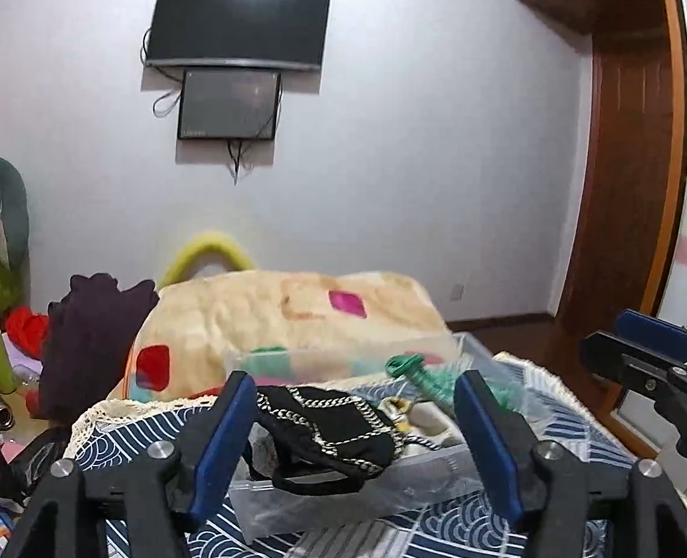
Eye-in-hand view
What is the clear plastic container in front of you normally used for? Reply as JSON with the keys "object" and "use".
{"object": "clear plastic container", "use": "storing and organizing items"}
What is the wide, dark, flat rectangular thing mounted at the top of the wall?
A TV screen
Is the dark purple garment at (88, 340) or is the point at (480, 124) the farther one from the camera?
point at (480, 124)
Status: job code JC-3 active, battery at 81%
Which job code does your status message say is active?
JC-3
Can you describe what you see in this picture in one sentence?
A clear plastic bin holding a black item with chains and a green twisted item sits on a blue and white patterned cloth between gripper fingers, with a cream blanket, a wall-mounted screen and a brown wooden door behind it.
